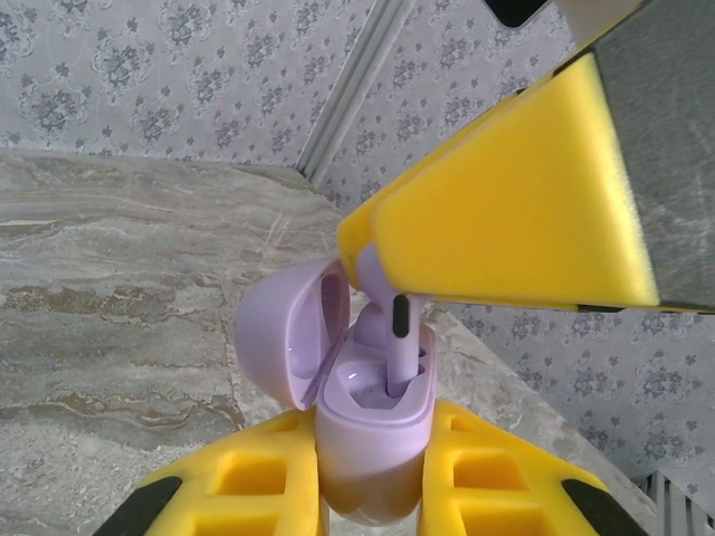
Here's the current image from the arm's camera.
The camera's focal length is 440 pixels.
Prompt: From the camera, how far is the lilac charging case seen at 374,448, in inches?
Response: Roughly 2.7 inches from the viewpoint.

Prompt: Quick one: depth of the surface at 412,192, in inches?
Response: Maybe 2.6 inches.

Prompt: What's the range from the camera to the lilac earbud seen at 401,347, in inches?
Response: It's roughly 3.1 inches from the lens.

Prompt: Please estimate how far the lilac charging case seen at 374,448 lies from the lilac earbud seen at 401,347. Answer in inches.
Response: It comes to 0.7 inches.

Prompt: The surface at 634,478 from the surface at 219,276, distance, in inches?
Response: 24.4 inches or so.

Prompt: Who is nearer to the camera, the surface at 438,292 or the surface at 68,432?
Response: That's the surface at 438,292.

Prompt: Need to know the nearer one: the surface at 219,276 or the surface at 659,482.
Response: The surface at 219,276 sits closer.

